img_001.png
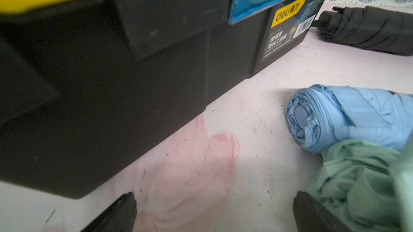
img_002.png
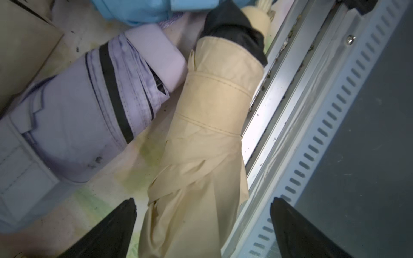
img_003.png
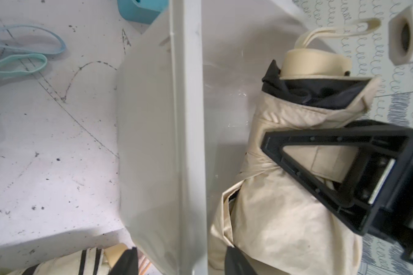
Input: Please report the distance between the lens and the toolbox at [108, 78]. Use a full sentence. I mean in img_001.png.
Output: The photo places the toolbox at [108, 78] at a depth of 0.074m.
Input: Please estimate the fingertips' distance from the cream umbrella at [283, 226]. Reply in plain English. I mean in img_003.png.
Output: Straight-line range from the fingertips to the cream umbrella at [283, 226]: 0.107m.
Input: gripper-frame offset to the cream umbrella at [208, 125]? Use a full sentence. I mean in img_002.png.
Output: The fingertips will meet the cream umbrella at [208, 125] after a gripper-frame move of 0.003m right, 0.048m up and 0.017m forward.
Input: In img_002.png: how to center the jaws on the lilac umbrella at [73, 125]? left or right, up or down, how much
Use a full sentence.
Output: In the plane at right angles to the fingers, the tool must move to align with the lilac umbrella at [73, 125] by 0.083m left and 0.047m up.
